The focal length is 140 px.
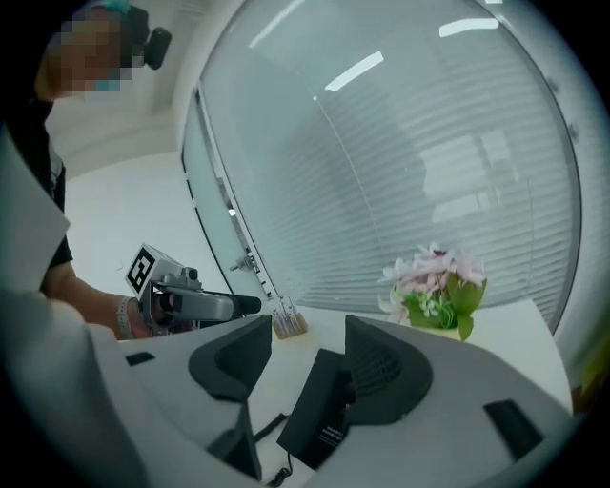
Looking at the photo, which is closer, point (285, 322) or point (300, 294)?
point (285, 322)

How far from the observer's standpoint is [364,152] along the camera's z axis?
288 millimetres

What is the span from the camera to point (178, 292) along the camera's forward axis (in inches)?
5.11

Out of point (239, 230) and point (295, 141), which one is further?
point (239, 230)

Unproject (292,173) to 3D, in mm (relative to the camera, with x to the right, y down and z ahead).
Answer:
(-45, -221, 427)

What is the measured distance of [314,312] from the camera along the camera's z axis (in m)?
0.525

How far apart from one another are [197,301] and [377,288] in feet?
1.394

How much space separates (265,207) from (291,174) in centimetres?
18.5

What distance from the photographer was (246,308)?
7.75 inches

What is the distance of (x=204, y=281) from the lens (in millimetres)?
1219

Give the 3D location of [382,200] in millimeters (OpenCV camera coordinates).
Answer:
(179, -102, 307)

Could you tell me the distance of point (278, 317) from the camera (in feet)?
1.444

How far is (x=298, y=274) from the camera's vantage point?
1.899 ft

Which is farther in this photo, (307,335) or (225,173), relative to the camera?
(225,173)

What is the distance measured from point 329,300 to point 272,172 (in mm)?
515

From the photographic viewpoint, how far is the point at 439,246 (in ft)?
0.757

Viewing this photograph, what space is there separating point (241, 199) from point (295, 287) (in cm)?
47.8
